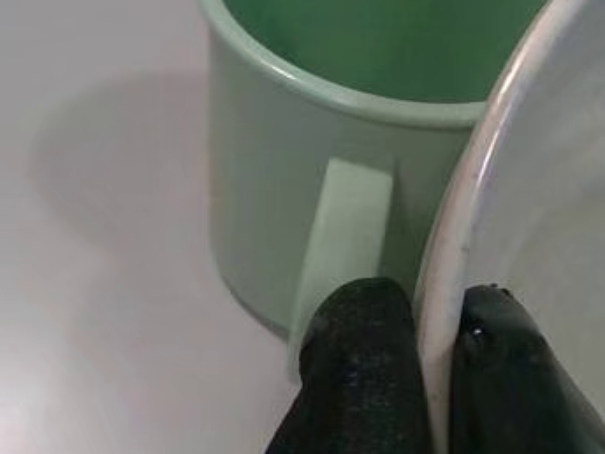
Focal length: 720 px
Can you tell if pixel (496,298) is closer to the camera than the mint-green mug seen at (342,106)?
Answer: yes
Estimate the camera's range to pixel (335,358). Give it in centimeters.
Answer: about 7 centimeters
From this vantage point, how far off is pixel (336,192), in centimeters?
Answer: about 14 centimeters
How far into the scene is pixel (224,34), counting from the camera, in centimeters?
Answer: about 15 centimeters
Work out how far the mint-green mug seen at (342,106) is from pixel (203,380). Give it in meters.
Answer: about 0.08 meters
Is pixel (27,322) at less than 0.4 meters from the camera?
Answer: yes
